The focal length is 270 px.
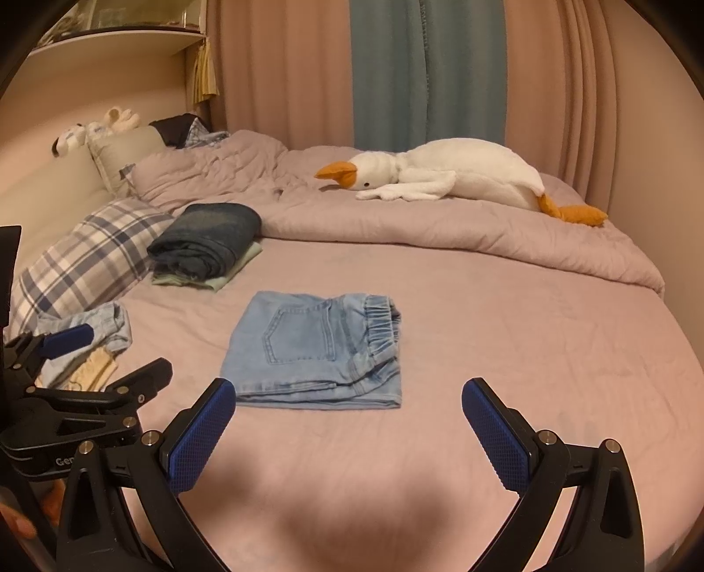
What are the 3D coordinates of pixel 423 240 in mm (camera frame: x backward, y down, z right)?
(-572, -132, 155)

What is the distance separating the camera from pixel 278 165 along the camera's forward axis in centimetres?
106.6

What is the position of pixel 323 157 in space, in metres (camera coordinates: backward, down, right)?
(-1.014, -0.591, -0.116)

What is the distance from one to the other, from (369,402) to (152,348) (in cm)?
36.7

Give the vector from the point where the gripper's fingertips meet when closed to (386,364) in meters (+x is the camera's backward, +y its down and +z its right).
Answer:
(-0.169, 0.034, 0.038)

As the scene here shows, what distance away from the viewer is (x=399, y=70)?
92.0cm

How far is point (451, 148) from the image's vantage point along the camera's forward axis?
67.0cm

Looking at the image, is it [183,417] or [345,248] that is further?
[345,248]

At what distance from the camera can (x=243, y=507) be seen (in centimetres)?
19.6

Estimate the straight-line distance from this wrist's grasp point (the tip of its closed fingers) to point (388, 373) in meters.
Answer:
0.177

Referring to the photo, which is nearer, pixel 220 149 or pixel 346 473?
pixel 346 473

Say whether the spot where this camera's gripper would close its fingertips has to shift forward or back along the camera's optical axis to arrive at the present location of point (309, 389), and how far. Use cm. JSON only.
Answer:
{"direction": "forward", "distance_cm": 15.8}

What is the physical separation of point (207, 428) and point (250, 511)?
0.204 metres

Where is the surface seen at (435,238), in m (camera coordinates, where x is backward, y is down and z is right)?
(-0.563, -0.137, 0.181)

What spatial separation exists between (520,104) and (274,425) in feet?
5.053

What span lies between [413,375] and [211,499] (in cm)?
27.9

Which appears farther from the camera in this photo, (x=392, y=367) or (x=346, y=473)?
(x=392, y=367)

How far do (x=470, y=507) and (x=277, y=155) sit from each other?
132.7cm

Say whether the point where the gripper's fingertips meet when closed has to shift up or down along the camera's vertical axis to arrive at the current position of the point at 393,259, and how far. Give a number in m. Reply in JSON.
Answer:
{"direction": "up", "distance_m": 0.121}

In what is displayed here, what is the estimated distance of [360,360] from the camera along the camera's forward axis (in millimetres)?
297

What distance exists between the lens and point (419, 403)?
0.959 ft

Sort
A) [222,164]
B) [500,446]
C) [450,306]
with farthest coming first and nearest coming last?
1. [222,164]
2. [450,306]
3. [500,446]

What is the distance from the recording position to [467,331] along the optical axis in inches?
14.91

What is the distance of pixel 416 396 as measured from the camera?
0.984 ft

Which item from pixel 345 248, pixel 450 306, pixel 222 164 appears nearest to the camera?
pixel 450 306

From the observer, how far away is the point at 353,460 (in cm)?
24.3

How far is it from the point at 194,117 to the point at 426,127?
1177 millimetres
